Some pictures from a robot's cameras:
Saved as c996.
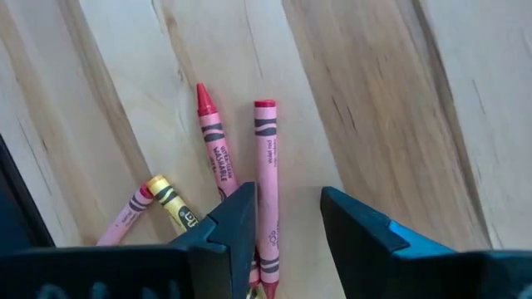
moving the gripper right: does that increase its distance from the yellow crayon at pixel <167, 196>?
yep
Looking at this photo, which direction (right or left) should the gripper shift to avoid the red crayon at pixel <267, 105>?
right
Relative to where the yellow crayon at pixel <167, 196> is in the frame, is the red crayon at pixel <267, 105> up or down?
up
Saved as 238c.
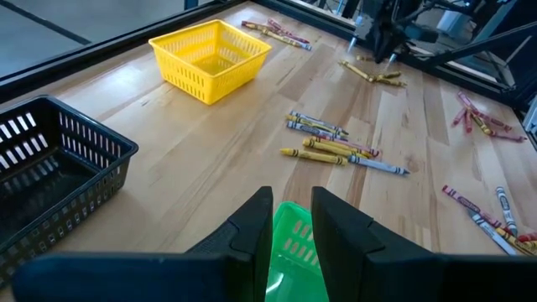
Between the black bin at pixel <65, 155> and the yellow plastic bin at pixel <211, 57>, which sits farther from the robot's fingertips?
yellow plastic bin
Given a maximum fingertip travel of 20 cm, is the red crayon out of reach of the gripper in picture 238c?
yep
